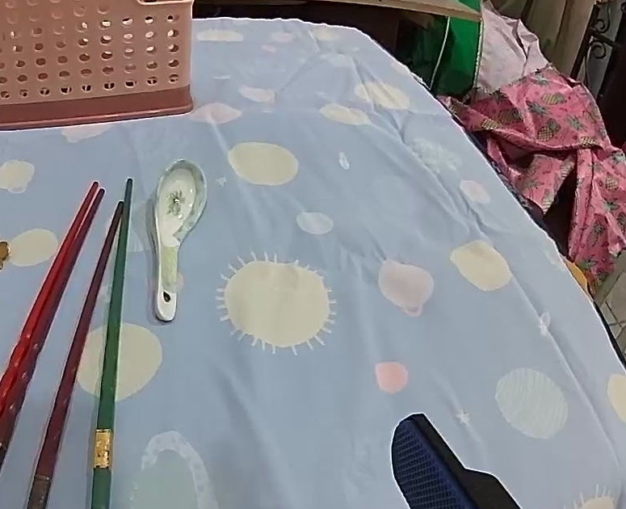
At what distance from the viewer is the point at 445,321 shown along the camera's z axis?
29.2 centimetres

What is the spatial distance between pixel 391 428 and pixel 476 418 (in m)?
0.050

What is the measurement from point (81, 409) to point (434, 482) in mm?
179

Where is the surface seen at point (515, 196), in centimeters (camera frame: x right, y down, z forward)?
(18.5, -5.2, 42.3)

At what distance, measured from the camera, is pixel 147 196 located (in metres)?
0.333

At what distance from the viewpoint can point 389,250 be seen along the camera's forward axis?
1.080 ft

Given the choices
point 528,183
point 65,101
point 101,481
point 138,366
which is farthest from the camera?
point 528,183

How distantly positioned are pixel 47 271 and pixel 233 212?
0.417 ft

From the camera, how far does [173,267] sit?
11.22 inches

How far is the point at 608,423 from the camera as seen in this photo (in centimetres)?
25.5

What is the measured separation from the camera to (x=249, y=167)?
37.1 centimetres

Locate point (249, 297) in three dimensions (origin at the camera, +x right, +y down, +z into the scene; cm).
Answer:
(-3.5, 2.4, 28.0)

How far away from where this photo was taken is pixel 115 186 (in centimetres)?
33.5

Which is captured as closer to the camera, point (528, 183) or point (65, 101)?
point (65, 101)

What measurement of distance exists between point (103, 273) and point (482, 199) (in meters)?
0.294

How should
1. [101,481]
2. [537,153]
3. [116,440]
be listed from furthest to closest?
[537,153] → [116,440] → [101,481]

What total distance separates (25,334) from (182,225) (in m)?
0.124

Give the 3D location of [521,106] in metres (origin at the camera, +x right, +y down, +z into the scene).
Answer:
(0.449, -0.306, 0.957)

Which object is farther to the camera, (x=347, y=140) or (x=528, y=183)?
(x=528, y=183)

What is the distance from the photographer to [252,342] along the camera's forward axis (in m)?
0.258

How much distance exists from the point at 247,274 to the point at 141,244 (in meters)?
0.070

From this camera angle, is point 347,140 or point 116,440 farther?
point 347,140

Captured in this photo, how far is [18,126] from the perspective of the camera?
37.8 centimetres
